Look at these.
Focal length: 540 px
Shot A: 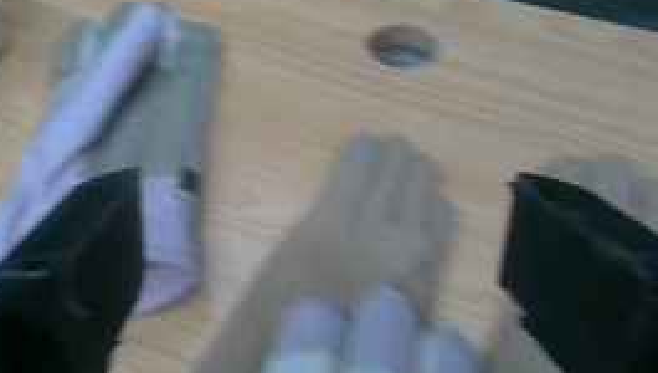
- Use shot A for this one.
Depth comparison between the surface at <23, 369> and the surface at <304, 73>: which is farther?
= surface at <304, 73>
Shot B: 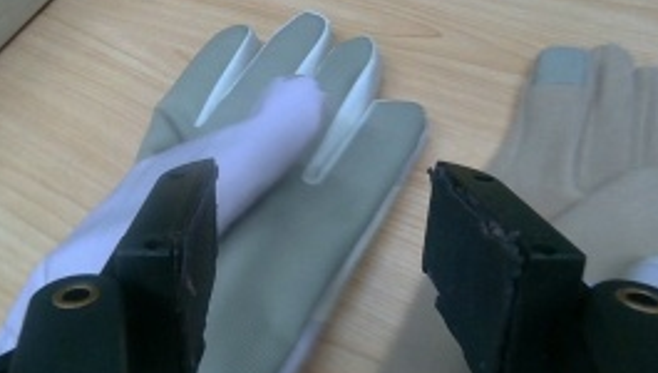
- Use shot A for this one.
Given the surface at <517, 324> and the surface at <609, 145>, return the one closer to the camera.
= surface at <517, 324>
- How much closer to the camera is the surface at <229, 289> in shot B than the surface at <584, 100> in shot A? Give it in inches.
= 6.9
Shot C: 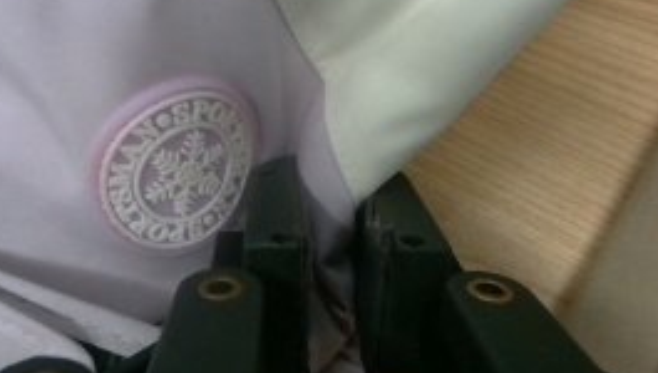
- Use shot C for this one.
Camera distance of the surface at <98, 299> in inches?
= 3.2
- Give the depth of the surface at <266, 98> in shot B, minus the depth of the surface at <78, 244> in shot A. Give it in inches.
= 5.7
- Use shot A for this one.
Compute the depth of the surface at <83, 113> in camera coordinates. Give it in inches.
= 11.3
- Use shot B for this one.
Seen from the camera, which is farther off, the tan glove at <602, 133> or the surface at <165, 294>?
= tan glove at <602, 133>
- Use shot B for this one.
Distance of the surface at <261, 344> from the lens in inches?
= 6.9
